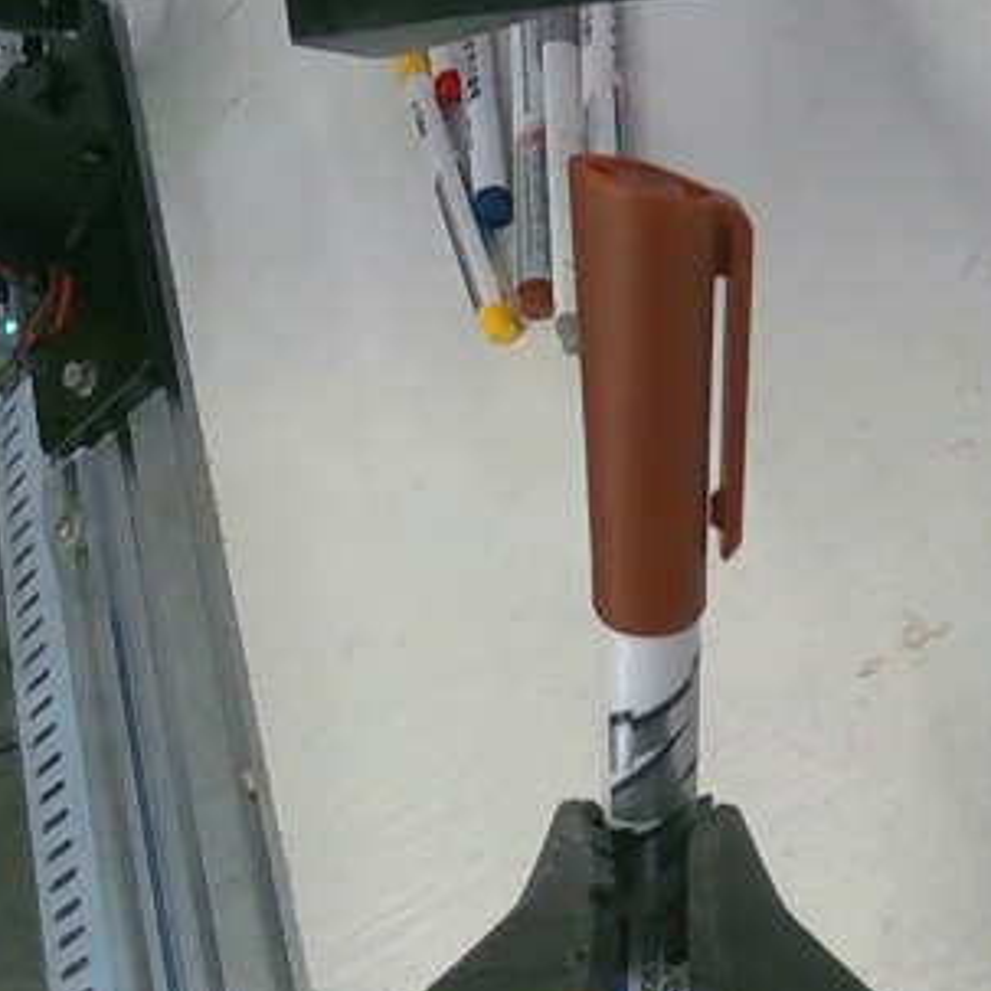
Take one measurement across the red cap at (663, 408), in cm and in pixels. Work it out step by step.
Actual size: about 4.0 cm
Opposite edges: (663, 171), (663, 632)
Size in the image = 632 - 171 = 461 px
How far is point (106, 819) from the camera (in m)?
0.427
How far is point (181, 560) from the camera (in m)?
0.429
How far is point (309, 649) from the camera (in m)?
0.381
